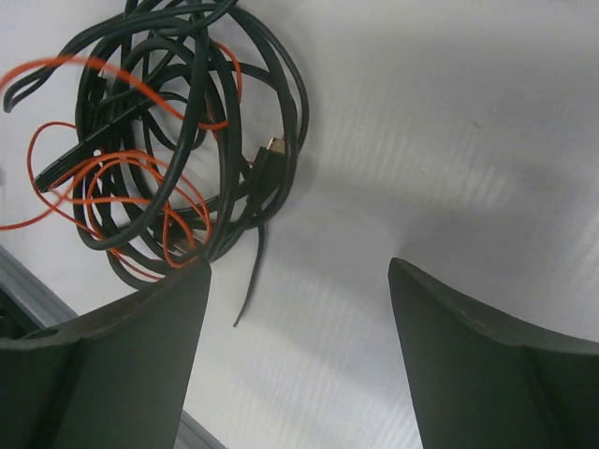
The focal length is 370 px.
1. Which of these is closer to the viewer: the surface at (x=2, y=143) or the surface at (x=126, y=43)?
surface at (x=126, y=43)
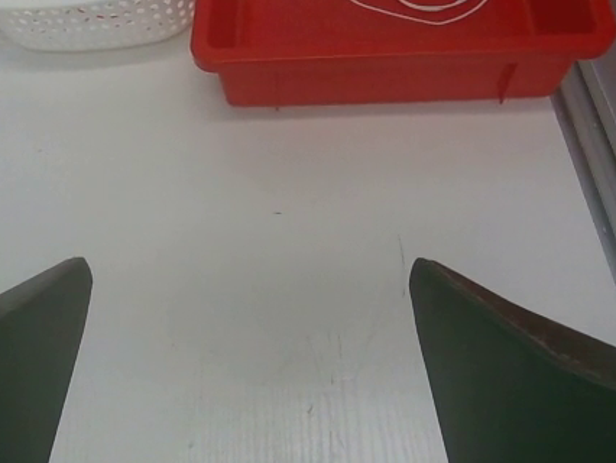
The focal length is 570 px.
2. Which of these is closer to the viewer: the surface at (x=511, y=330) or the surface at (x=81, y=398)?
surface at (x=511, y=330)
